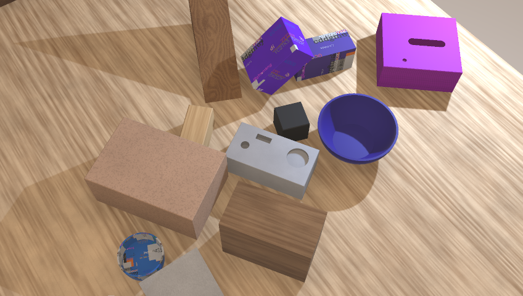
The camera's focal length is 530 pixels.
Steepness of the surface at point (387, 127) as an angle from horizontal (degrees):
63 degrees
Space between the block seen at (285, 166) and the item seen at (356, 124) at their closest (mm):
11 mm
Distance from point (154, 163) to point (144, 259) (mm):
125 mm
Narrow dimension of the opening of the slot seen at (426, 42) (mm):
14 mm
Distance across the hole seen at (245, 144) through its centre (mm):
12 mm
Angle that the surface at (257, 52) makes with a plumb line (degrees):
44 degrees
